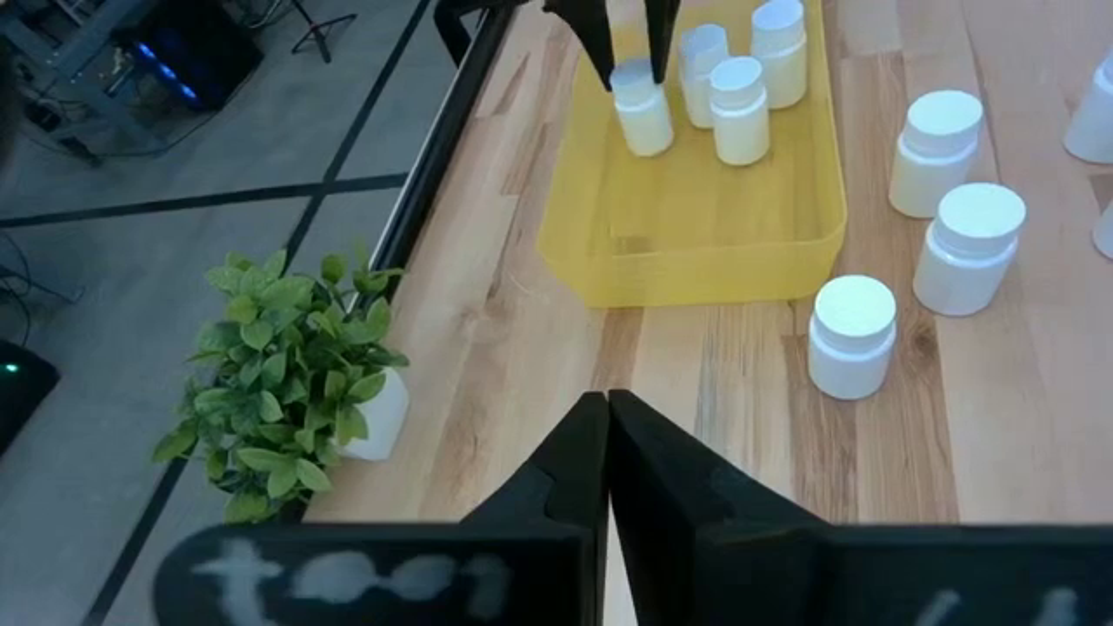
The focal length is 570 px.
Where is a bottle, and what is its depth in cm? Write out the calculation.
Location: (936, 145)
Edges: (914, 215), (955, 90)
Apparent span = √((955 − 914)² + (215 − 90)²) = 132 px
Physical span ≈ 7.5 cm
Depth = focal length × physical span / apparent span = 570 × 7.5 / 132 = 32.4 cm
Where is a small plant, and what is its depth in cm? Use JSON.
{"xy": [296, 355], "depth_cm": 32.2}
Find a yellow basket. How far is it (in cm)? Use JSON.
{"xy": [679, 228], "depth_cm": 42.4}
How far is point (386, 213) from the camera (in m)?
1.843
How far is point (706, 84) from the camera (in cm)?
43.3
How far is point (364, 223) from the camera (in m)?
1.854
